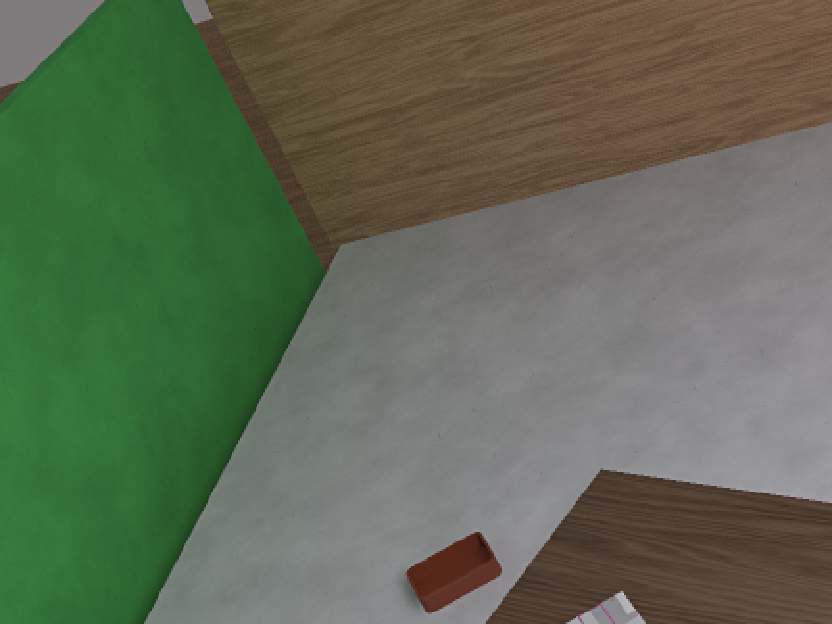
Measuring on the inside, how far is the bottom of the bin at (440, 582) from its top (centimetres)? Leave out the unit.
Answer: 1.4
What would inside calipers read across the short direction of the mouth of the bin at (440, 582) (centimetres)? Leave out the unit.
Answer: 3.9
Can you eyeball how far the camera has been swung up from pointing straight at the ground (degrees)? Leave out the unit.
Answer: 63
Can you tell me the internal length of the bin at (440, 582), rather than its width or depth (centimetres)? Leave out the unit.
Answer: 6.2
